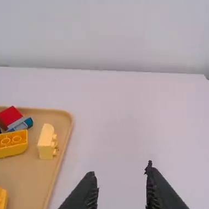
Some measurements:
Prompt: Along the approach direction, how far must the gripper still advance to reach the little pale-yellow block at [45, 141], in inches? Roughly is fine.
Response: Still 7 in.

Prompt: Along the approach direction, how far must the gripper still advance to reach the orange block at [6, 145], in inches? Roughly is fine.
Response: Still 8 in.

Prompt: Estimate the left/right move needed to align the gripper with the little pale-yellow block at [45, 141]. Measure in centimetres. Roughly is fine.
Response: It comes to 11 cm to the left.

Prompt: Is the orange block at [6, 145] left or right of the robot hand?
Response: Going by the photo, left.

